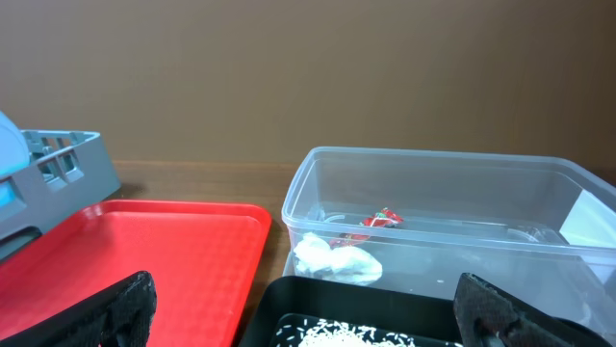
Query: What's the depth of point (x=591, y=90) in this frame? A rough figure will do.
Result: About 50 centimetres.
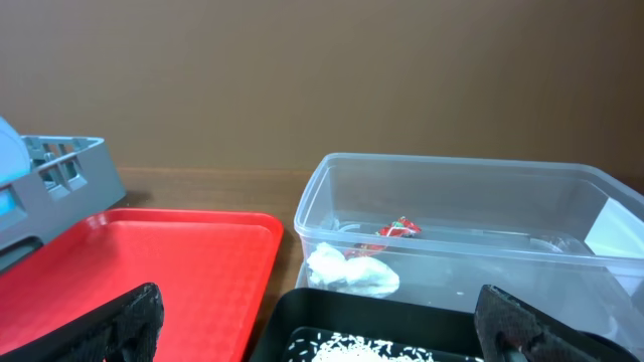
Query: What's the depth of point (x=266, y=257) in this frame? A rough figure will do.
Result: About 40 centimetres.
